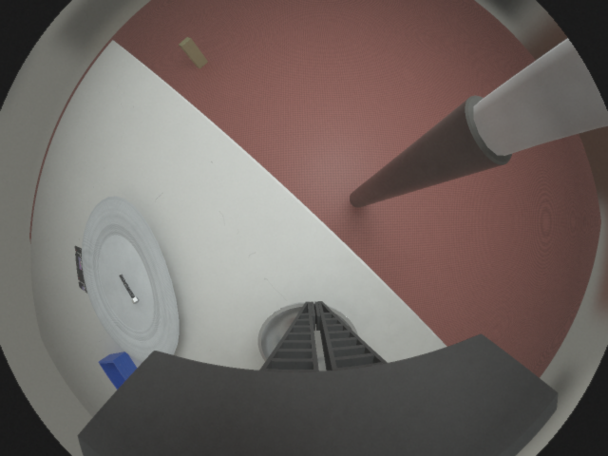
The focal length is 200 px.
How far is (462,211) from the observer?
0.949 meters

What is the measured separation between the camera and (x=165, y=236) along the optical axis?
0.188 meters

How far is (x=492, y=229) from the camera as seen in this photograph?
0.933 m

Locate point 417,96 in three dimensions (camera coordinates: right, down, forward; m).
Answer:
(0.709, -0.822, 0.938)

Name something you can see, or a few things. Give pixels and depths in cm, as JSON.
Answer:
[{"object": "card", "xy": [80, 268], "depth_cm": 20.6}, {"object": "plate", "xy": [142, 270], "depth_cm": 18.8}, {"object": "bolt", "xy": [134, 297], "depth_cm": 18.4}, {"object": "tray", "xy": [124, 365], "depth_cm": 18.5}]

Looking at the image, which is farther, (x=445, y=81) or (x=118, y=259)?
(x=445, y=81)

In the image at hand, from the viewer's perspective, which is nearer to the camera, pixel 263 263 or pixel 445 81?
pixel 263 263

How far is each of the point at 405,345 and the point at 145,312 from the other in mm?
317

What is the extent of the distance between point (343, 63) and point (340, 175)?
0.770 m

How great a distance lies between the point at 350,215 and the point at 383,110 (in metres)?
0.644

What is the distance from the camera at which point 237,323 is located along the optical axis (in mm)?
186

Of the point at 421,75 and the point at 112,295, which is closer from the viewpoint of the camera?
the point at 112,295

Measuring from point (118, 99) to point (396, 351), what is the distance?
0.551m

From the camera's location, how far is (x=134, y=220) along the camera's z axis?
6.95 inches

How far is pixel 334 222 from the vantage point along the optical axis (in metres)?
1.000

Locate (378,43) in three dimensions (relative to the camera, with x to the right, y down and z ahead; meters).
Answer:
(0.525, -1.300, 0.932)

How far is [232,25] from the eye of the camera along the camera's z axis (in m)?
0.988

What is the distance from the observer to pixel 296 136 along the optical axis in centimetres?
99.6
